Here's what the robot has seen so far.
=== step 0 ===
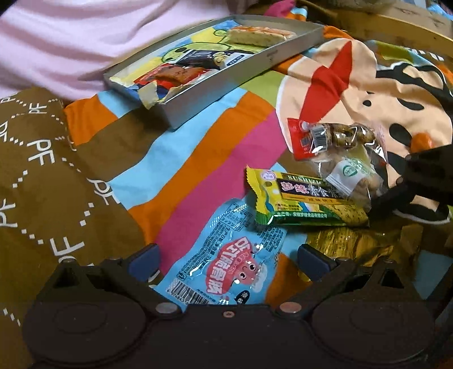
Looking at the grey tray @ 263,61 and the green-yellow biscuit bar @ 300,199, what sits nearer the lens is the green-yellow biscuit bar.
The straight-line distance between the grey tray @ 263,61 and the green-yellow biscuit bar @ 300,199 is 19.5 cm.
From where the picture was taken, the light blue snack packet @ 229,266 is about 13.1 cm away.
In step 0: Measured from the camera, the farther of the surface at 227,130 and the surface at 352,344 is the surface at 227,130.
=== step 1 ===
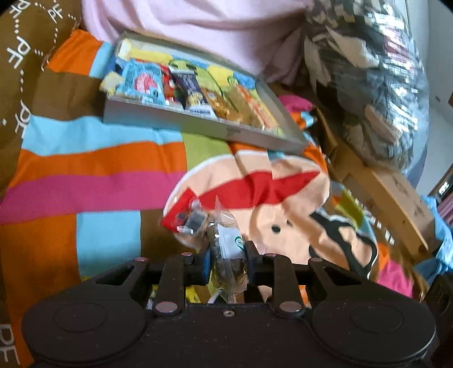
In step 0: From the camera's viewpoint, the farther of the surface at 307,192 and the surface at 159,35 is the surface at 159,35.
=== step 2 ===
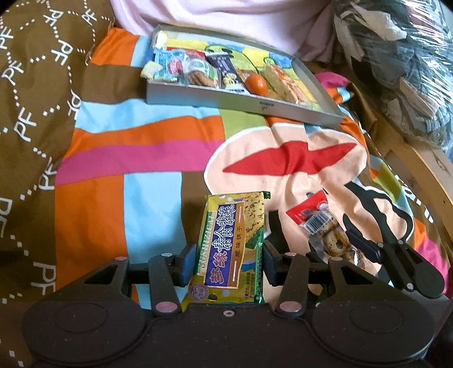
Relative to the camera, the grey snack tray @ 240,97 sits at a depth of 26.6 cm.
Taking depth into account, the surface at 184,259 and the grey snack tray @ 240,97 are 23.1 cm apart.
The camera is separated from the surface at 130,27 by 28.1 cm.
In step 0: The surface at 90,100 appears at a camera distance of 26.3 cm.
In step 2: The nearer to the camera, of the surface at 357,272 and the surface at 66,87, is the surface at 357,272.
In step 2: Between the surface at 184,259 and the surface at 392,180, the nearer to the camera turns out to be the surface at 184,259.
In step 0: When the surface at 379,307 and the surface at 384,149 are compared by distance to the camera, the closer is the surface at 379,307.
